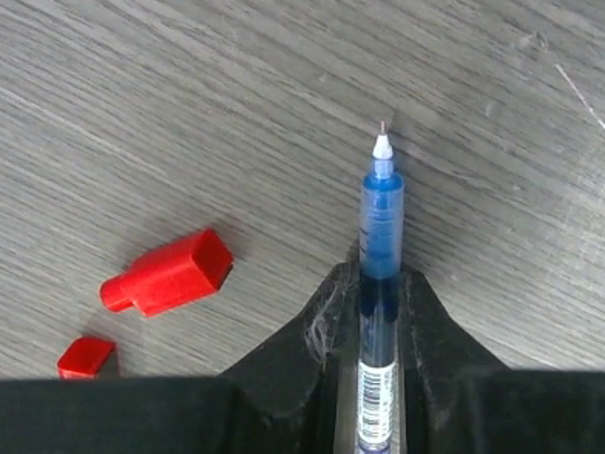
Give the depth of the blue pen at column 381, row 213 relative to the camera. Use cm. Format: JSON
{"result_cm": 12.8}
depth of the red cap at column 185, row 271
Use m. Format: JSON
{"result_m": 0.141}
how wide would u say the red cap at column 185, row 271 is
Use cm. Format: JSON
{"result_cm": 1.5}
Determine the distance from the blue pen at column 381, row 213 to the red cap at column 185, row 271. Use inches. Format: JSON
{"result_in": 1.9}
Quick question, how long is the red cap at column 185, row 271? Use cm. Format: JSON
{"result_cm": 3.5}
